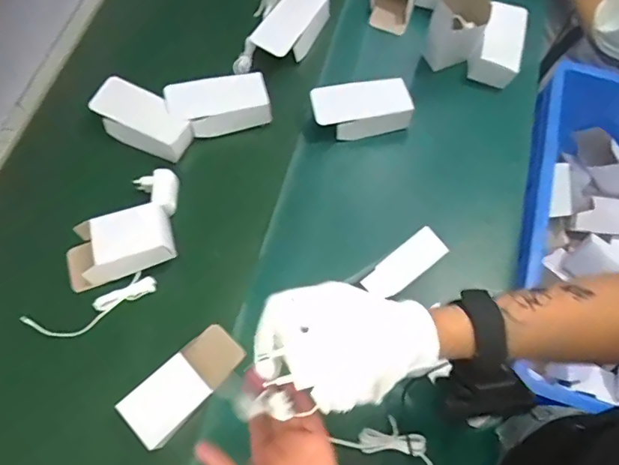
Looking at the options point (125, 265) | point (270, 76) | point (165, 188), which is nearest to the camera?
point (125, 265)

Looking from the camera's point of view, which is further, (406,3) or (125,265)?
(406,3)

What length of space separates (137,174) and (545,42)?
2.988ft

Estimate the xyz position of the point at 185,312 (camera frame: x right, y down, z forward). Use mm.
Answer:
(-197, 127, 780)

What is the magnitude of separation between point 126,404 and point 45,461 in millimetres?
233

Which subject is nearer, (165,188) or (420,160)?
(165,188)

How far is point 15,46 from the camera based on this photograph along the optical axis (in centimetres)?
77.5

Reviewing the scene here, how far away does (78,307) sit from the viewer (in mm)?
798

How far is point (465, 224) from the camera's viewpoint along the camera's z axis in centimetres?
80.5

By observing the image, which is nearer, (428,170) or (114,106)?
(114,106)

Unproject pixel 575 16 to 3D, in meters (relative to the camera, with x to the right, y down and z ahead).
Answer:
(0.513, -0.417, 0.948)

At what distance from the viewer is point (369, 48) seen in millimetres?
850

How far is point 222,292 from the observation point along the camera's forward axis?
0.790 m

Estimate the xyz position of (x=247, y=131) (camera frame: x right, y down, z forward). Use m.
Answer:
(-0.094, -0.153, 0.747)

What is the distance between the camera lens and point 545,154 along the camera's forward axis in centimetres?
73.1

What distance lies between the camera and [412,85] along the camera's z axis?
79.8 cm

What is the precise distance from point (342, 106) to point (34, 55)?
508mm

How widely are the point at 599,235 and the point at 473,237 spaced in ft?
0.845

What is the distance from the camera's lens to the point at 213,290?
789mm

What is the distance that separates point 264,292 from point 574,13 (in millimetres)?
800

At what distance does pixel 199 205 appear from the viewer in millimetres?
760

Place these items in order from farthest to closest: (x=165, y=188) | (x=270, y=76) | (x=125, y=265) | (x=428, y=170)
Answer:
(x=428, y=170)
(x=270, y=76)
(x=165, y=188)
(x=125, y=265)

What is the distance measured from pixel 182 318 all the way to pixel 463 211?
48.6cm
